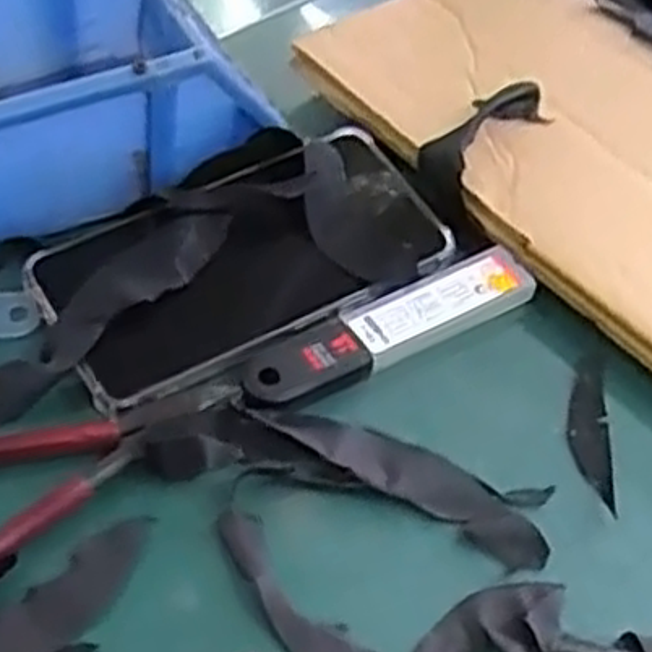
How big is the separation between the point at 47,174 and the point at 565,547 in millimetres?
245

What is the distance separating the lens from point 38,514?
0.348 meters

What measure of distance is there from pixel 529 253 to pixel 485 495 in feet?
0.376

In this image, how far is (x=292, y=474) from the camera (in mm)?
374

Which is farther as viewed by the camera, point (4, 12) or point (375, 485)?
point (4, 12)

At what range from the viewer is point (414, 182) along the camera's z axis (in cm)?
47.0

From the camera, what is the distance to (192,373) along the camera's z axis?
39.5 cm

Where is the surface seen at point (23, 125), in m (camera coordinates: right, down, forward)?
(-0.115, -0.076, 0.387)

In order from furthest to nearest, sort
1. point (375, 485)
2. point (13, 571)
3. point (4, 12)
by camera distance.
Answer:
point (4, 12) > point (375, 485) > point (13, 571)

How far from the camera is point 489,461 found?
1.276ft

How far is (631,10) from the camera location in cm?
55.9

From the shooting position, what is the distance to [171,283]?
1.344 feet

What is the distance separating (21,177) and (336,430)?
16.1 centimetres

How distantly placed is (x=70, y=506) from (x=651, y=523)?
0.210 meters

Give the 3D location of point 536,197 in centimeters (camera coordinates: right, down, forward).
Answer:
(8.6, -5.2, 46.3)

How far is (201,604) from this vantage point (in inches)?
13.56

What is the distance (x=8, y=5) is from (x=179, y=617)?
295mm

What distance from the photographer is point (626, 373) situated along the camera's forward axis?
0.426 metres

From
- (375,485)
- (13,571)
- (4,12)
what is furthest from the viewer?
(4,12)

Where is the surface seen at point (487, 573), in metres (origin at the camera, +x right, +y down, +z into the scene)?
(0.056, 0.088, 0.365)

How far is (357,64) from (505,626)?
0.280m
